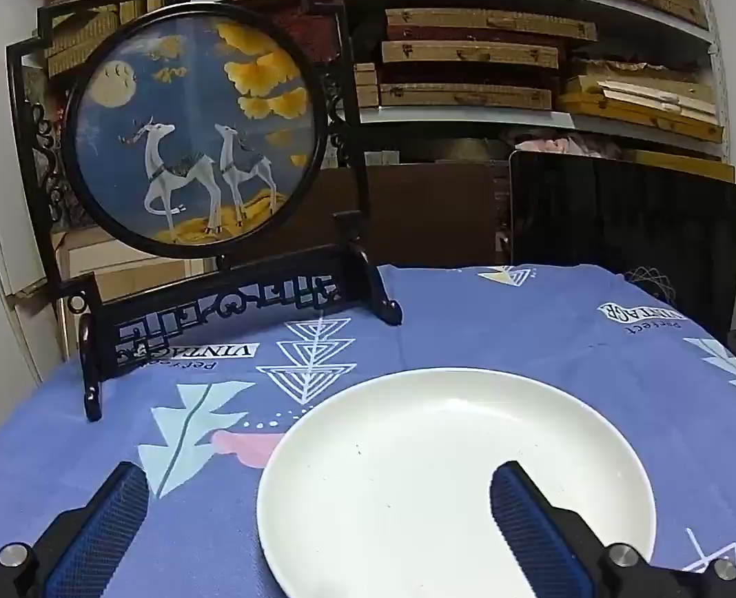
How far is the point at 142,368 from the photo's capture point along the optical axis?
450mm

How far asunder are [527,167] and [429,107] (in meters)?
0.33

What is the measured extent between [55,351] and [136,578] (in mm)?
1462

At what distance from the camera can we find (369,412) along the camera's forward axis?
0.33m

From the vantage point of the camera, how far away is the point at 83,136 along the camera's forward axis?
0.35 meters

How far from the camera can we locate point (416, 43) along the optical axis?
1.07 metres

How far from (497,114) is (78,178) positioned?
3.765ft

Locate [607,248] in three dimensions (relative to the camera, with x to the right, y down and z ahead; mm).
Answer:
(733, -172, 1144)

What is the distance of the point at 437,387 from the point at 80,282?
38.7cm

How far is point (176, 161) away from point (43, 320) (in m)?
1.25

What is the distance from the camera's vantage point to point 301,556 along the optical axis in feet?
0.68

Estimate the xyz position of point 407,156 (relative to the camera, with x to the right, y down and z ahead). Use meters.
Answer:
(0.128, -0.440, 1.256)

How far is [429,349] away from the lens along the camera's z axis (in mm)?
470

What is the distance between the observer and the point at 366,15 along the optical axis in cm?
113.2

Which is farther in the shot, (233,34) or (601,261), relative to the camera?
(601,261)

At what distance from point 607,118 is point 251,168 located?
1.21 metres

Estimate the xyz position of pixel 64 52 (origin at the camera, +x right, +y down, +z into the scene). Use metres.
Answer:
(-1.040, -0.948, 1.046)

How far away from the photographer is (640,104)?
41.11 inches

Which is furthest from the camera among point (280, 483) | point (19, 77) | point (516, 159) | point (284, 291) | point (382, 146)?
point (382, 146)

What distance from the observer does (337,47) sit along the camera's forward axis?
0.48 metres

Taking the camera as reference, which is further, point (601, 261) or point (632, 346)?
point (601, 261)

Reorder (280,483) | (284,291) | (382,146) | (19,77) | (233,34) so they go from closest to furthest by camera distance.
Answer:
(280,483) < (19,77) < (233,34) < (284,291) < (382,146)

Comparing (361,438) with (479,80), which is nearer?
(361,438)
